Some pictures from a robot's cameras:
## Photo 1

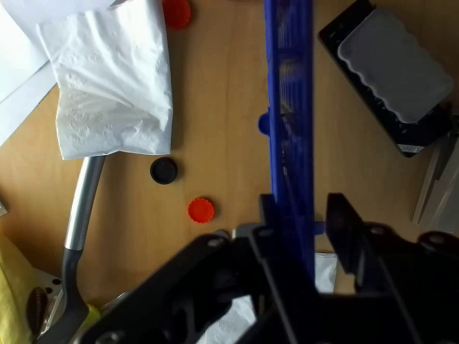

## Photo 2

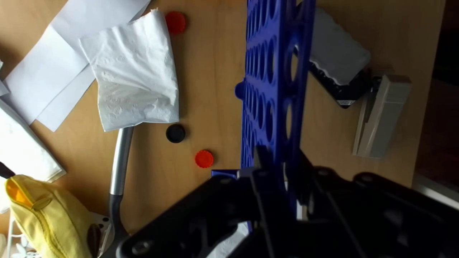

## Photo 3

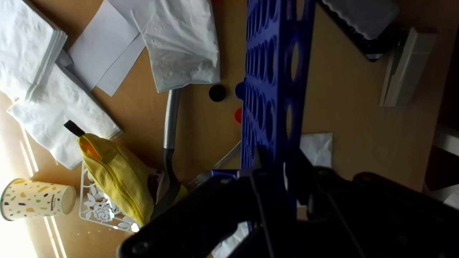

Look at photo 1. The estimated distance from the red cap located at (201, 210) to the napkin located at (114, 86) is 16.5 cm.
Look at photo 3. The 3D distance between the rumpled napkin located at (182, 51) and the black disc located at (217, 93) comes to 9.5 cm.
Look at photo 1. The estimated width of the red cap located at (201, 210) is 3.2 cm.
